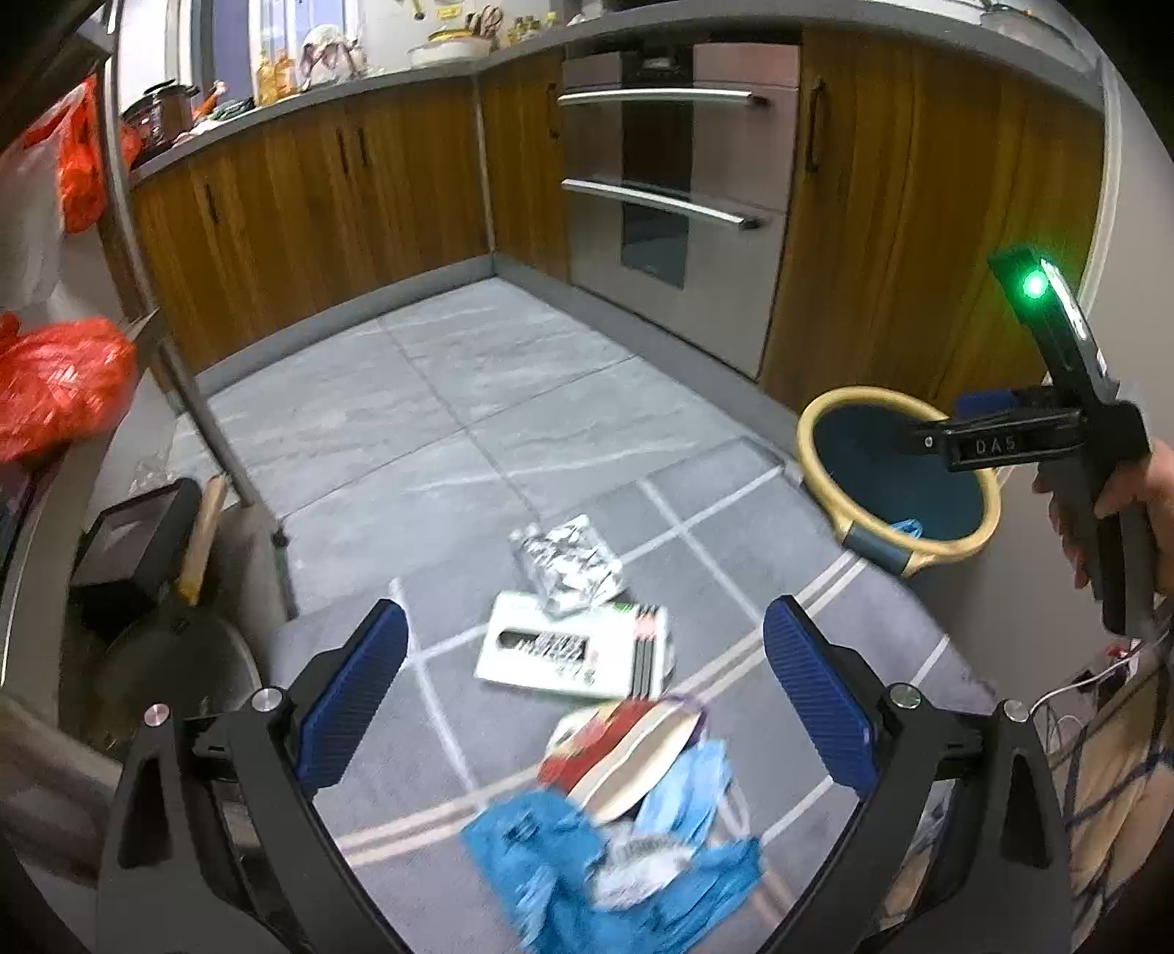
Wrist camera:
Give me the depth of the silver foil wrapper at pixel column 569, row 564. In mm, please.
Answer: 349mm
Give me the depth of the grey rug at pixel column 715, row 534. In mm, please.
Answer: 388mm
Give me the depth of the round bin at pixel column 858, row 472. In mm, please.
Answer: 546mm
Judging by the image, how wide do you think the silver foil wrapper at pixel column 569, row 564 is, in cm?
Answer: 7.0cm
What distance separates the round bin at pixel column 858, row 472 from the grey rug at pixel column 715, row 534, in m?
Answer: 0.317m
